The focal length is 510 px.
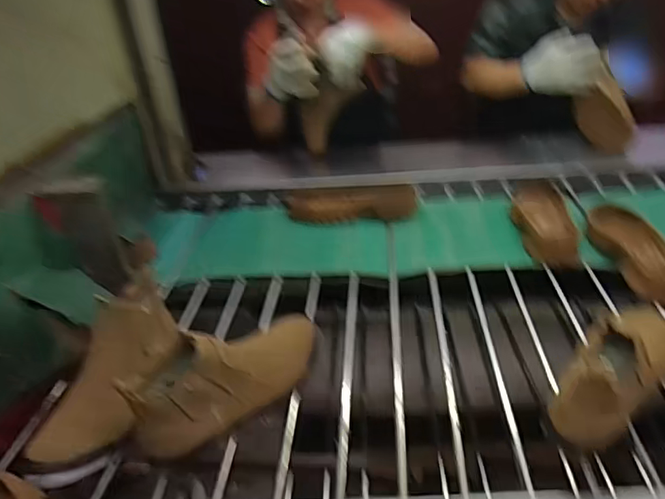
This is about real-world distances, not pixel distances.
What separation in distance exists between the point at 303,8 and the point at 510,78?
2.105ft

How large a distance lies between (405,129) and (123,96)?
910 mm

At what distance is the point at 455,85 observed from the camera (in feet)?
5.231

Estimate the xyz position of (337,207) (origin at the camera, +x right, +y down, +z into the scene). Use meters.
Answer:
(0.013, -0.094, 1.135)

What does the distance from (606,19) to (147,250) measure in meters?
1.371

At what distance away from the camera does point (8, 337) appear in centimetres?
70.4

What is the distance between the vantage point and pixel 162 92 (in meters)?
1.248

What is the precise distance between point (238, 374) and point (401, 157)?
125.0 centimetres

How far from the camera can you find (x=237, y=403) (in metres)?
0.632

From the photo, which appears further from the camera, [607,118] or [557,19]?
[557,19]

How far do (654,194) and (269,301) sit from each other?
0.907 metres

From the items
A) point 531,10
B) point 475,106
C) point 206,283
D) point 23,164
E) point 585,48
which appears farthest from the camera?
point 475,106

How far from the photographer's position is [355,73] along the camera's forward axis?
4.053ft

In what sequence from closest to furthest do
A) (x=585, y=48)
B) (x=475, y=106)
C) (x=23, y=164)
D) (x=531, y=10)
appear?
(x=23, y=164) < (x=585, y=48) < (x=531, y=10) < (x=475, y=106)

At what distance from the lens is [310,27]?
147.3 centimetres

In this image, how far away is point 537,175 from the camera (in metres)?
1.189

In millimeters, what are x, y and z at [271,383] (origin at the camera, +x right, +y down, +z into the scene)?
(-77, 174, 663)

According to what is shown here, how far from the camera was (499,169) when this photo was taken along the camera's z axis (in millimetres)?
1227

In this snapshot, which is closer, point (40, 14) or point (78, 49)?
point (40, 14)

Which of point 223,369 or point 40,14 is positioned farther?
point 40,14

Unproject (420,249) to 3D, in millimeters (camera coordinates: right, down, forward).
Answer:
(177, 1, 1003)

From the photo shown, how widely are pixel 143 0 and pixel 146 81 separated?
0.172 m

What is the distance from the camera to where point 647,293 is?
2.478ft
